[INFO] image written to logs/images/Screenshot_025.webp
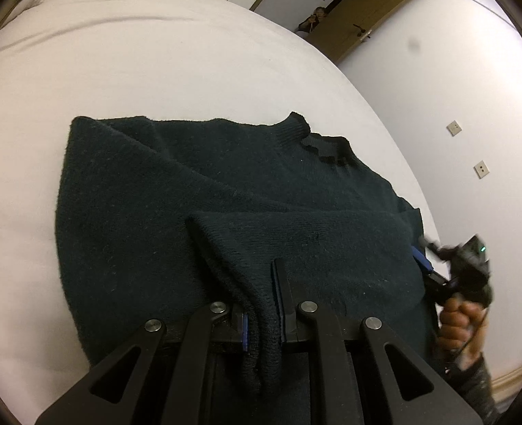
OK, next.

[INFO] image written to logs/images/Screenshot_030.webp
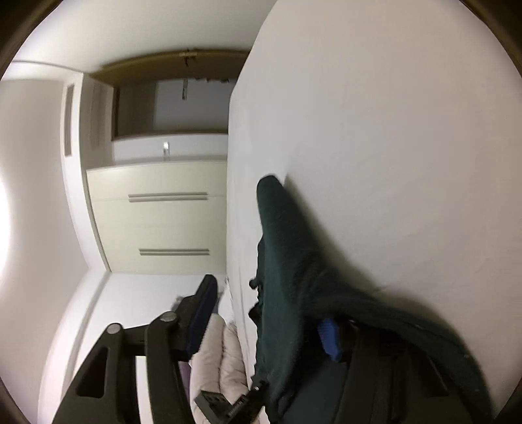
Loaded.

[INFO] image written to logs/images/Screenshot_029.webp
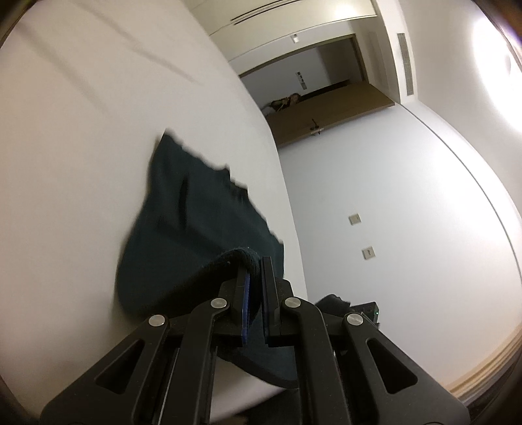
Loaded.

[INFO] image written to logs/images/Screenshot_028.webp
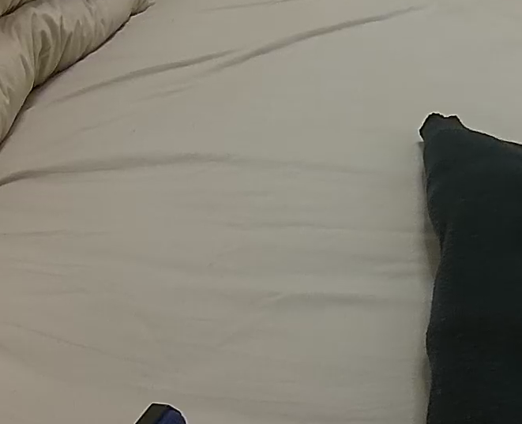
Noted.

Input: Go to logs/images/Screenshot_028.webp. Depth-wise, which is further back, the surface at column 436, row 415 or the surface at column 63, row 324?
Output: the surface at column 63, row 324
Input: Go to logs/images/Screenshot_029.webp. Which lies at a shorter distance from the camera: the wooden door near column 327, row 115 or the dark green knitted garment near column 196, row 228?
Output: the dark green knitted garment
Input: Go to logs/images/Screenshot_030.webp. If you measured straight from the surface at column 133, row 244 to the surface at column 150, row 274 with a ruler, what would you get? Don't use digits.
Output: fifty-three centimetres
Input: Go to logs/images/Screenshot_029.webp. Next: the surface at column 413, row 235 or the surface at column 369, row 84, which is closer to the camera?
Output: the surface at column 413, row 235
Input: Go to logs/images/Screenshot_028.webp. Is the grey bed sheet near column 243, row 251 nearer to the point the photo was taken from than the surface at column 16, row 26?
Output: yep
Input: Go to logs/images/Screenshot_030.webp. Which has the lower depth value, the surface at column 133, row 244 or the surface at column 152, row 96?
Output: the surface at column 133, row 244
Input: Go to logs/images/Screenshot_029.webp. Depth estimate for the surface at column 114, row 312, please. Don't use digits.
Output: fourteen centimetres
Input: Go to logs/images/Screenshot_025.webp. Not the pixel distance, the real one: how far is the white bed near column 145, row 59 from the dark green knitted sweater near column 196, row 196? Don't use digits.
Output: seventeen centimetres
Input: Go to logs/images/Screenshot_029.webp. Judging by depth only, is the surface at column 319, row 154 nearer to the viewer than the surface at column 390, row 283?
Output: nope
